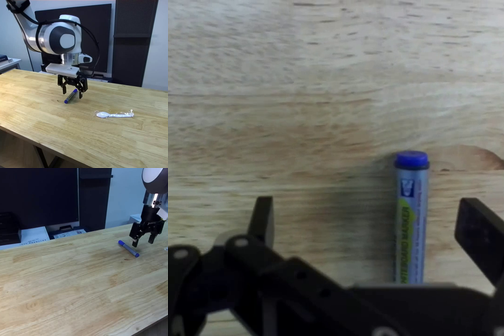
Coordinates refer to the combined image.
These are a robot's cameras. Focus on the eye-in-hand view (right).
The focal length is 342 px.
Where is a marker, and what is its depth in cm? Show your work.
Pixel: (412, 224)
Edges: (396, 216), (426, 216)
Size in the image = 426 − 396 = 30 px
Real size ≈ 1.6 cm
Depth = focal length × real size / size in the image = 342 × 1.6 / 30 = 18.2 cm
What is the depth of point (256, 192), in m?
0.201
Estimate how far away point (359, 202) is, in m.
0.206
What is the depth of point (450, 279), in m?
0.224
